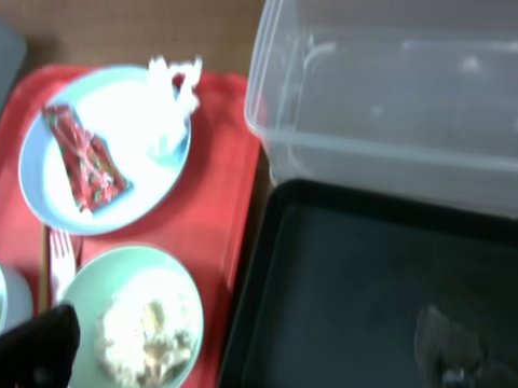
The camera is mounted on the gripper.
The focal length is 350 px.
(1) Is the black tray seen at (368, 257) at a distance of less than 0.14 m from the tips of the gripper fingers? Reply YES or NO.
Solution: NO
(2) how far ahead along the gripper direction is the red wrapper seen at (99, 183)
Round it.
Solution: approx. 0.24 m
(3) Should the TCP slide left or right to align with the red wrapper?
Solution: left
(4) Exercise: find the lateral displacement from the fingertips to the green bowl seen at (127, 262). Round it.
Solution: 0.10 m left
(5) how far till the fingertips are even with the green bowl seen at (127, 262)
Round it.
Solution: approx. 0.17 m
